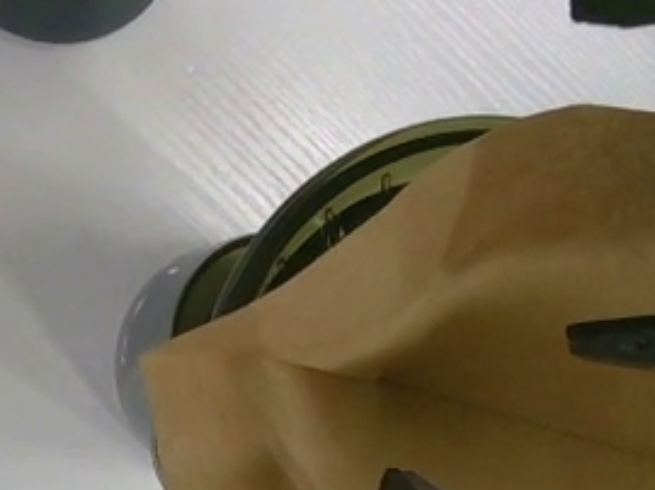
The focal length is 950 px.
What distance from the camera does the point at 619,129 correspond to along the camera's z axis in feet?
0.494

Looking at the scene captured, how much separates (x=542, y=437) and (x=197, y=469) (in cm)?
7.4

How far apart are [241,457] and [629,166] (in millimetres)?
75

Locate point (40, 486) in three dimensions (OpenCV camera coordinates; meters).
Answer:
(-0.107, 0.089, 0.335)

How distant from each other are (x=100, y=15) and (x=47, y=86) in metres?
0.032

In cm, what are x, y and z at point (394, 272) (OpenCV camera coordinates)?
(1.0, 0.5, 15.8)

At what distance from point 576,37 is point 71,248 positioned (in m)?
0.223

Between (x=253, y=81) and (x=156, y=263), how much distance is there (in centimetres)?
7.9

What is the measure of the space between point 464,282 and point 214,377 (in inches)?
1.70

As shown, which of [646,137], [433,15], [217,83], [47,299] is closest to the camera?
[646,137]

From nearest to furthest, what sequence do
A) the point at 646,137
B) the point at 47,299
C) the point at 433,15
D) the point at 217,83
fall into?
the point at 646,137
the point at 47,299
the point at 217,83
the point at 433,15

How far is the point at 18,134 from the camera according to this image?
0.343m

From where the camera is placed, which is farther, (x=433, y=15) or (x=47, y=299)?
(x=433, y=15)

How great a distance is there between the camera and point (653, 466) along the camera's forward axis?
7.28 inches

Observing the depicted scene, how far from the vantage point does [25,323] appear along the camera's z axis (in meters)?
0.338

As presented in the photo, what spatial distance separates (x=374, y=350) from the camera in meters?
0.171

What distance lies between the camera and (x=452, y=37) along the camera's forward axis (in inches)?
15.77

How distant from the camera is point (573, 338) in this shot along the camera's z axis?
0.496 ft

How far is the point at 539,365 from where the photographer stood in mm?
183

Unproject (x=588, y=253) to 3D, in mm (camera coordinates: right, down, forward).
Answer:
(40, 2, 157)

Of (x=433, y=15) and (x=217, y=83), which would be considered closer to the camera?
(x=217, y=83)

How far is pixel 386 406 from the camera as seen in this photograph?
0.603 feet
